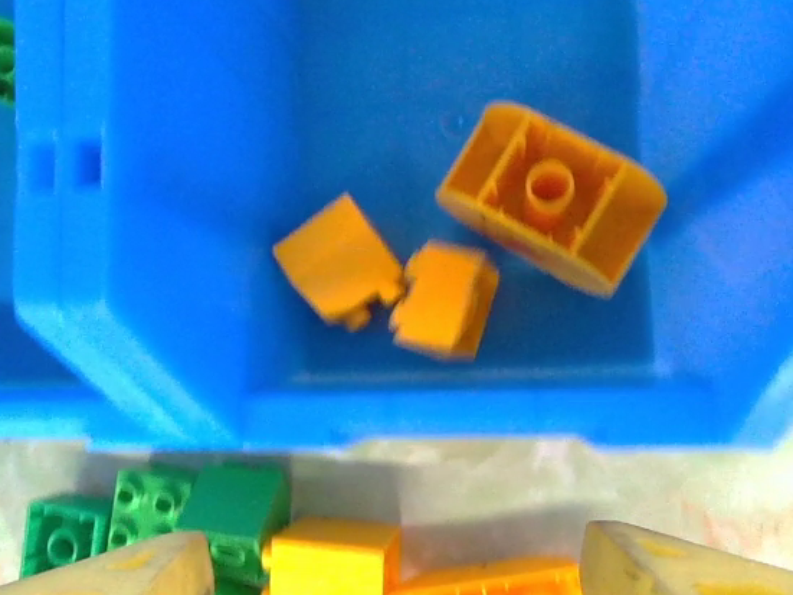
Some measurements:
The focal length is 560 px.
the move, not forward, that aims the claw at the blue tray at (137, 347)?
5.6 centimetres to the left and 1.8 centimetres up to line up with the blue tray at (137, 347).
How far does the TCP still need to travel forward to reach the level of the blue tray at (137, 347)?
About 4.0 centimetres, forward only.
